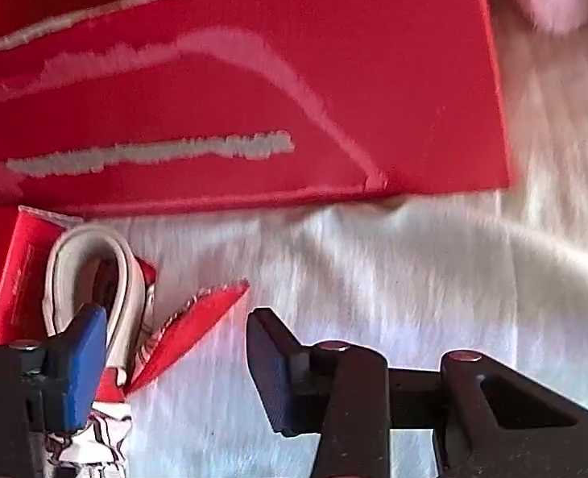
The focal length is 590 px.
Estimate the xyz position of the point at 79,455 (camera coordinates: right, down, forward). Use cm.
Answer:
(-6.1, 6.7, 16.4)

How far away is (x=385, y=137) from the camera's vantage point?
0.155 m

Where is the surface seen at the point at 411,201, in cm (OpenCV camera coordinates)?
(3.7, -1.1, 18.5)

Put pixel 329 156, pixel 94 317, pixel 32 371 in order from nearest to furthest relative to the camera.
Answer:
pixel 32 371 < pixel 94 317 < pixel 329 156

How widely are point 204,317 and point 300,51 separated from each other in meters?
0.097

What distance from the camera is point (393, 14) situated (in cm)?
11.0

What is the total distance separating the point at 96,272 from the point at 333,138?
0.102m

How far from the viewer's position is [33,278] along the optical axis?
210mm

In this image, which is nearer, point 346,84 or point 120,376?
point 346,84

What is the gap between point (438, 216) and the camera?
181mm

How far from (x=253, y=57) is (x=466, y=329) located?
0.099m

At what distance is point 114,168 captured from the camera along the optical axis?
0.601 ft

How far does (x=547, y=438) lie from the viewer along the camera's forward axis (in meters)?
0.069

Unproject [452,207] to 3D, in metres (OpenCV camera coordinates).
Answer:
(0.049, -0.009, 0.180)

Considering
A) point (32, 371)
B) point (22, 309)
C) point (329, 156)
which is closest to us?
point (32, 371)

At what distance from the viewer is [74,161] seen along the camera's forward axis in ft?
0.596

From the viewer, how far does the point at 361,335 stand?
17.8 centimetres

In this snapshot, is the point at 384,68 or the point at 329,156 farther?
the point at 329,156

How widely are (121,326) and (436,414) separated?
0.128 m

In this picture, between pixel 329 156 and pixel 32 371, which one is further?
pixel 329 156

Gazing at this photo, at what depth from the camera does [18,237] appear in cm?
20.5

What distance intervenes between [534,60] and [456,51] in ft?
0.306
